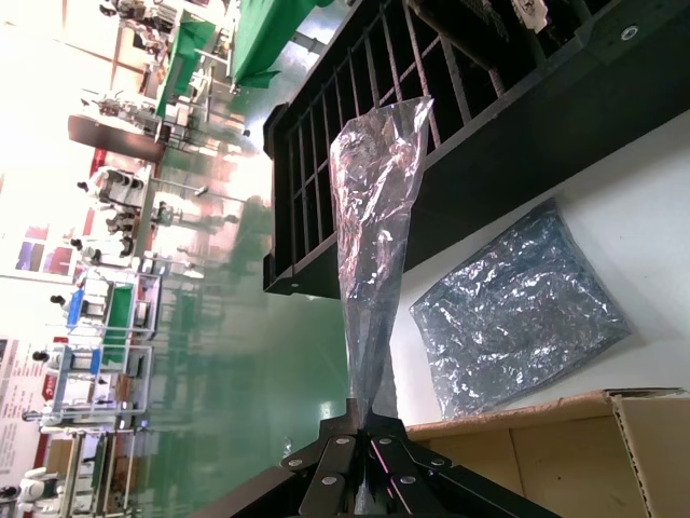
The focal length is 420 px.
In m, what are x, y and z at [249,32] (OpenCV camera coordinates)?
(-0.378, -0.914, 1.716)

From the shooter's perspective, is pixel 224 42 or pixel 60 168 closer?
pixel 224 42

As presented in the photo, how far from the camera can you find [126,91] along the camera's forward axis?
20.733 feet

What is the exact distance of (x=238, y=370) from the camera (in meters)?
3.724

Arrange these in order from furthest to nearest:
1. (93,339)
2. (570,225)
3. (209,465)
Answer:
(93,339)
(209,465)
(570,225)

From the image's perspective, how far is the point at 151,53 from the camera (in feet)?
18.231

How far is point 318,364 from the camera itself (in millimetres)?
2630

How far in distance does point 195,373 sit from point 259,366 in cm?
178.2

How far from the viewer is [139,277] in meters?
6.512

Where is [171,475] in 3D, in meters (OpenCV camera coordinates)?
(-1.922, 2.464, 4.732)

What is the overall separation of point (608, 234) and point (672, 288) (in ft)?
0.231

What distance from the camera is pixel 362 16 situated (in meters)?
0.583

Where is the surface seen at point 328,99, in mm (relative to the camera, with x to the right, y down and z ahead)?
(-22, -245, 660)

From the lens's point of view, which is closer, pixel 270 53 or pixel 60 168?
pixel 270 53

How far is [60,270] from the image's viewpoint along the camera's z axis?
651.6 centimetres

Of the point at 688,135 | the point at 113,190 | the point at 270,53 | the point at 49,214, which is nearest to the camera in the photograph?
the point at 688,135

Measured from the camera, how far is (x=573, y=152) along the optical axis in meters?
0.397

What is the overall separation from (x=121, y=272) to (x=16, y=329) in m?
1.598

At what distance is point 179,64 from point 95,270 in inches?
128.46

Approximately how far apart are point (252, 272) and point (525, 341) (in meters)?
3.589

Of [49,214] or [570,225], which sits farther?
[49,214]

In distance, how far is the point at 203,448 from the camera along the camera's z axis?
13.394 ft

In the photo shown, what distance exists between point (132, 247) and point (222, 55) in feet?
9.311
